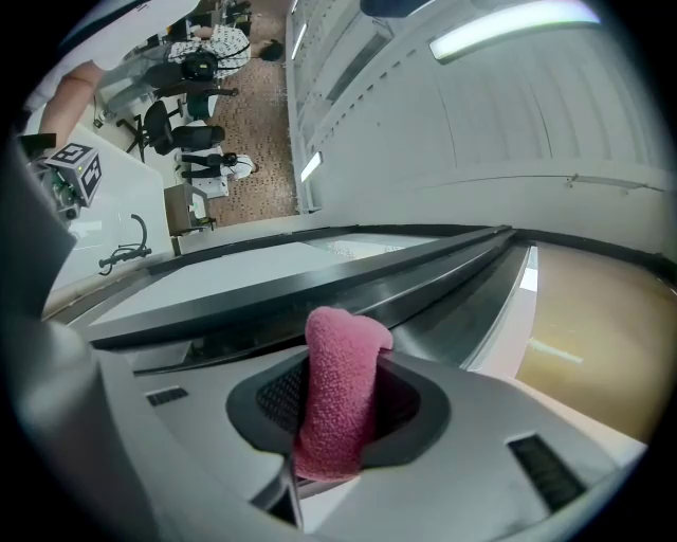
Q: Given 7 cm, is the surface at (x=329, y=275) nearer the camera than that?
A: no
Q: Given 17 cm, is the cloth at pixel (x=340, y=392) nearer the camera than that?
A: yes
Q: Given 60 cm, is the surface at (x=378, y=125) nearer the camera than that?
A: no
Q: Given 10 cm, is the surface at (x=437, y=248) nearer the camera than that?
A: no
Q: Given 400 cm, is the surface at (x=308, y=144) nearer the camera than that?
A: yes
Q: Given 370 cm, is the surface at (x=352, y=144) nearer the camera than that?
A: yes
